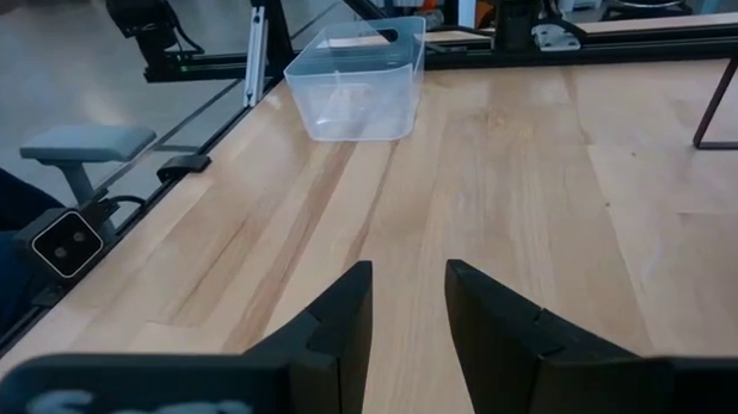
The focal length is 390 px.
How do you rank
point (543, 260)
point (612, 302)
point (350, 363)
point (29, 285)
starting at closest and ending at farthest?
point (350, 363) < point (612, 302) < point (543, 260) < point (29, 285)

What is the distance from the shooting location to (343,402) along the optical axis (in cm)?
6.1

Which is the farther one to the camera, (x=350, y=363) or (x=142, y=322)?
(x=142, y=322)

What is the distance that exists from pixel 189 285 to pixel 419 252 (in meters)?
0.183

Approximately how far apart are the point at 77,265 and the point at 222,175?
15.9cm

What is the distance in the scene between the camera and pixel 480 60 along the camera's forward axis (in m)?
0.560

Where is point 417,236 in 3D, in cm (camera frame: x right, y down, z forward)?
(3.9, 2.4, 31.3)

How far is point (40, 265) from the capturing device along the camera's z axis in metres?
0.297

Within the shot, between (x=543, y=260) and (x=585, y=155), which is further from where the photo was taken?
(x=585, y=155)

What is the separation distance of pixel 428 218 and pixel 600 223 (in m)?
0.133

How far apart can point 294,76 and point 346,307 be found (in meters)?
0.373

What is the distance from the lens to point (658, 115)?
1.330ft

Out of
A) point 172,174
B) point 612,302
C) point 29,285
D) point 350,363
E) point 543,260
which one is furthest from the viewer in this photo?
point 172,174

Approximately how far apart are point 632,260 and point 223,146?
1.443ft

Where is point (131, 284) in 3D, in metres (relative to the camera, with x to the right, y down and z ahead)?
(-0.193, 0.063, 0.313)

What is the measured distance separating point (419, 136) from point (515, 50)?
0.233 meters

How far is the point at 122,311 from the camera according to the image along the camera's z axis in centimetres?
29.0

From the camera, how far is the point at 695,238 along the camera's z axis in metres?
0.274

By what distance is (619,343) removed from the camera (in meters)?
0.223

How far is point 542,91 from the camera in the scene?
0.483 metres

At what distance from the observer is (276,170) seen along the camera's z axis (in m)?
0.421

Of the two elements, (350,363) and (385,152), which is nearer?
(350,363)

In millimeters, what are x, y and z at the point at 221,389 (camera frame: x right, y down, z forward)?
(-14, 17, 35)
